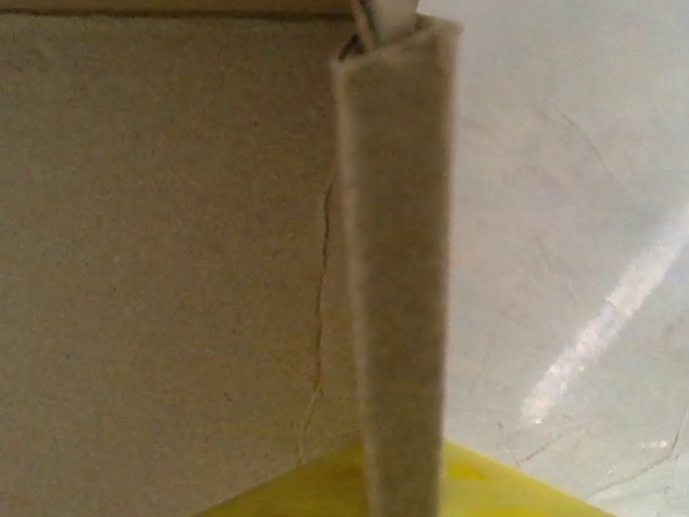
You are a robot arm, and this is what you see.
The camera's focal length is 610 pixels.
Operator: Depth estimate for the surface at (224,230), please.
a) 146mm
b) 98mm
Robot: a
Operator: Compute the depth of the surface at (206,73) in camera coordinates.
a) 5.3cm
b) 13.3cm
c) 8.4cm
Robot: b
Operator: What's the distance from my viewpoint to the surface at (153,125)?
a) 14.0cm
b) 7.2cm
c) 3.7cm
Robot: a
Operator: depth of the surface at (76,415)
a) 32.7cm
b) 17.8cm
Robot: b
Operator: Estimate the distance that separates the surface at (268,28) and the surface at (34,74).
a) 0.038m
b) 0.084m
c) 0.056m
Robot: c
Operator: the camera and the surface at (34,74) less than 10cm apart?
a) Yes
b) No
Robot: b
